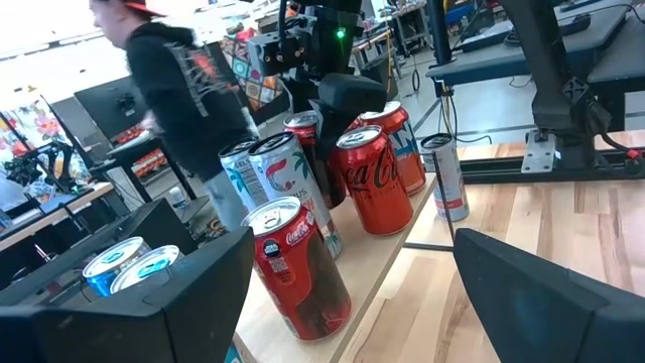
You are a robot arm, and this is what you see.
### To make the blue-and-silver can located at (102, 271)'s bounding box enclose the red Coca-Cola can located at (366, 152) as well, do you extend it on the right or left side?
right

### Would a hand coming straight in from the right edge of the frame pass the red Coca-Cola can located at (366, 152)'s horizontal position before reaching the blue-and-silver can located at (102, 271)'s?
yes

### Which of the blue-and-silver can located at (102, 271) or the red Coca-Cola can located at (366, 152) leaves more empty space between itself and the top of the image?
the blue-and-silver can

